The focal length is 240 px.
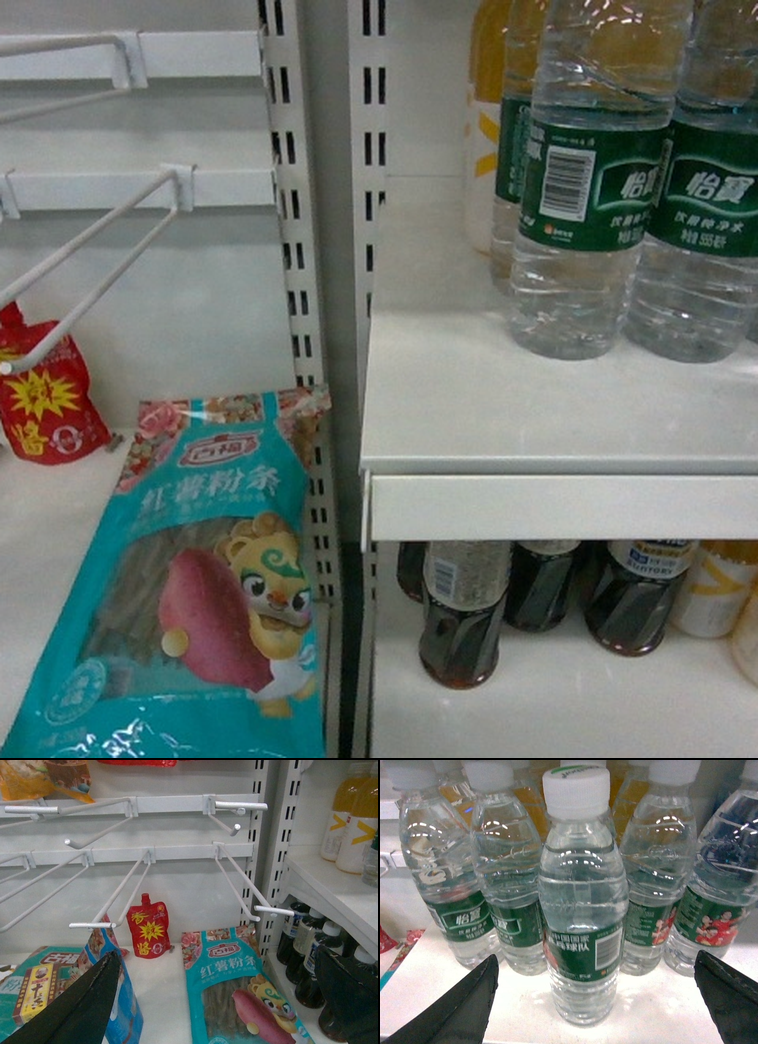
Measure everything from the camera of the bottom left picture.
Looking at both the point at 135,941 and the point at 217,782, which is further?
the point at 135,941

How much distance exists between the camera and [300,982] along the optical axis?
541 millimetres

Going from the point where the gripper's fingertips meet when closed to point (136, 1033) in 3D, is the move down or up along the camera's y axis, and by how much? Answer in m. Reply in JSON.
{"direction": "down", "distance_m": 0.193}

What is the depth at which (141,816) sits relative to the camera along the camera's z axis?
48.2 cm

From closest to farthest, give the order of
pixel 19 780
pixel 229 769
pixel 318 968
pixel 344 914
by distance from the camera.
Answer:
pixel 318 968 < pixel 344 914 < pixel 19 780 < pixel 229 769

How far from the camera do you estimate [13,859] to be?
492 mm

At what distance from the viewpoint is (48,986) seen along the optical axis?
433mm

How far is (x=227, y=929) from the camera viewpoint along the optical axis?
639 millimetres

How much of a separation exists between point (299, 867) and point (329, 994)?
44.8cm

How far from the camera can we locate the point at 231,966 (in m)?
0.51

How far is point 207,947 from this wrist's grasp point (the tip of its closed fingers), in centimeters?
50.0

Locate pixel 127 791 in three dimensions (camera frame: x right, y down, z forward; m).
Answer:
(-0.127, -0.223, 0.451)

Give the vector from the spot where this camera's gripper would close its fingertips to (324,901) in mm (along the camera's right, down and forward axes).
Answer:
(214, -34, 302)

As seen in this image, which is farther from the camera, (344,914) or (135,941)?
(135,941)

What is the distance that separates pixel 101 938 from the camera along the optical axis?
357mm

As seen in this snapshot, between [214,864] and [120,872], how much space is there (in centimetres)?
21.7

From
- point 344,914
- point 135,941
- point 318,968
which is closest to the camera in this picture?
point 318,968

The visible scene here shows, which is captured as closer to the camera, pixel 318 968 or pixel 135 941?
pixel 318 968

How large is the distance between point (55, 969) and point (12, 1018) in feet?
0.33

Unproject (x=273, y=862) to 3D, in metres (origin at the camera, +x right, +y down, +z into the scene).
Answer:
(0.192, -0.109, 0.574)

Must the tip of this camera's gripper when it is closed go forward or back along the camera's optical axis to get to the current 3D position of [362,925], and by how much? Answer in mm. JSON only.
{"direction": "forward", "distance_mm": 214}

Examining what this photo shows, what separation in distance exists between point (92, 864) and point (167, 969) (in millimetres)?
294

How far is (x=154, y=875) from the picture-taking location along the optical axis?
0.56 m

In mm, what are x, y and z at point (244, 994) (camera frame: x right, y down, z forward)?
(93, 162, 443)

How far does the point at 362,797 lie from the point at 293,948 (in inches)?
13.24

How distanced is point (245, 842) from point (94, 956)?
1.295 feet

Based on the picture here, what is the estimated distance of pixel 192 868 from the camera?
55.8cm
